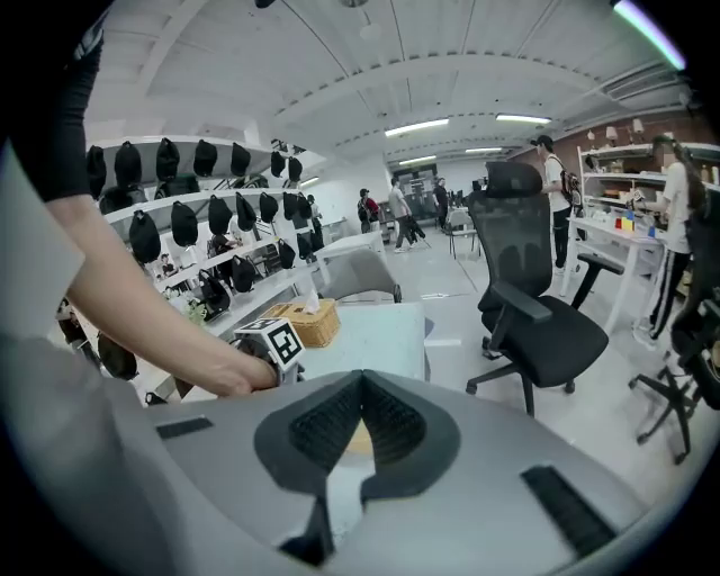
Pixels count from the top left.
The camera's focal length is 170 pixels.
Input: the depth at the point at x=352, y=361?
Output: The point at x=352, y=361 sits about 42.7 cm away.
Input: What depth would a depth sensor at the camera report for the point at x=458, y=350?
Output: Its depth is about 115.1 cm.
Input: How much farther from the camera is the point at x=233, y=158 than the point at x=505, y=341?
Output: By about 33.2 cm.
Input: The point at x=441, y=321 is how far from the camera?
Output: Roughly 151.2 cm from the viewpoint.
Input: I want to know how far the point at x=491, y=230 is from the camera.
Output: That's 65.3 cm.
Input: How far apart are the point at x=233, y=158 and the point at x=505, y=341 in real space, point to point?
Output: Close to 199.4 cm.
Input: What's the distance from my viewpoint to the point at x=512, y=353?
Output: Roughly 52.6 cm.
